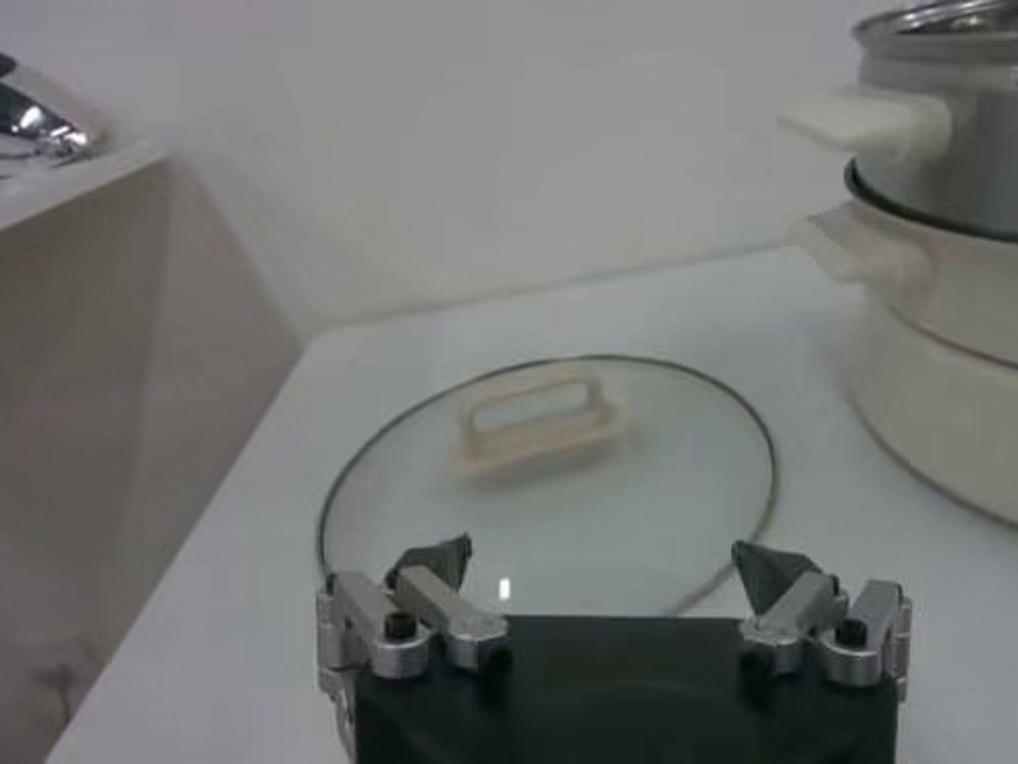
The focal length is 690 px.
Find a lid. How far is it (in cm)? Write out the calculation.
Pixel: (593, 459)
Endpoints: (335, 484), (775, 484)
Size in the image = 775 - 335 = 440 px
Physical size ≈ 28.1 cm
Depth = focal length × physical size / size in the image = 690 × 28.1 / 440 = 44.1 cm
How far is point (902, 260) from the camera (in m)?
0.306
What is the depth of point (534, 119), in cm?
60.9
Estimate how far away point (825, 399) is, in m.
0.449
